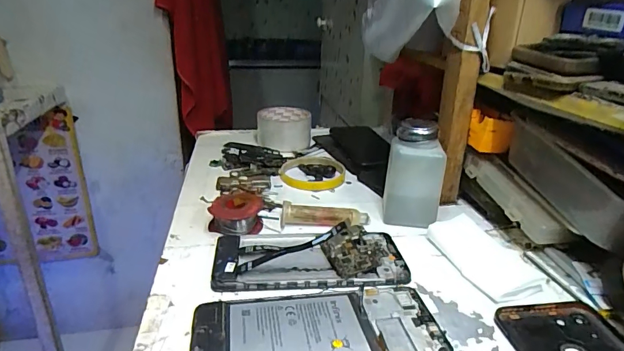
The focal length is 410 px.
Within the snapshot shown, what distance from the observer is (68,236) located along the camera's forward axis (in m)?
1.362

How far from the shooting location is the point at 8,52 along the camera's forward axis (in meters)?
1.147

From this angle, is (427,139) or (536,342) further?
(427,139)

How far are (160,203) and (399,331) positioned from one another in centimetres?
120.5

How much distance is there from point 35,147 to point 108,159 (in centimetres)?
19.9

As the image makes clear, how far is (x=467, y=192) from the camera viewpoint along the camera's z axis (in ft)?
1.581

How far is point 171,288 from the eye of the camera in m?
0.314

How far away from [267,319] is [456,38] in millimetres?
324

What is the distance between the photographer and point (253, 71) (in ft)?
6.766

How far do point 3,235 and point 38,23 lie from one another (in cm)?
67.1

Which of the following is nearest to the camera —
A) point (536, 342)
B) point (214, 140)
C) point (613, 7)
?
point (536, 342)

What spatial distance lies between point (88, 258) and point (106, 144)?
39.6 centimetres

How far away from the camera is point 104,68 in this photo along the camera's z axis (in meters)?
1.254

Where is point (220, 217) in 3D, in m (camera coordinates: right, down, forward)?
(-0.086, 0.040, 0.386)

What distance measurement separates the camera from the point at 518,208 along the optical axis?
15.16 inches

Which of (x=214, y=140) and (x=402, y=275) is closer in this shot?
(x=402, y=275)

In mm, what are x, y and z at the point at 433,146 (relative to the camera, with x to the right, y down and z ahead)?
(117, -28, 393)

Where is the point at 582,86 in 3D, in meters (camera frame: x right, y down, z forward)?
(0.200, -0.066, 0.303)

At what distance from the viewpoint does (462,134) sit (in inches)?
17.44

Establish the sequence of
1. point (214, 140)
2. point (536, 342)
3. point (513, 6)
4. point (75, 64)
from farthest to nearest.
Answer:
1. point (75, 64)
2. point (214, 140)
3. point (513, 6)
4. point (536, 342)

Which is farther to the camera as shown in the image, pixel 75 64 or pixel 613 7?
pixel 75 64

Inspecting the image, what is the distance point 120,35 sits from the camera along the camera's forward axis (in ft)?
4.116

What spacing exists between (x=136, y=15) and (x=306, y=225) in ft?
3.692
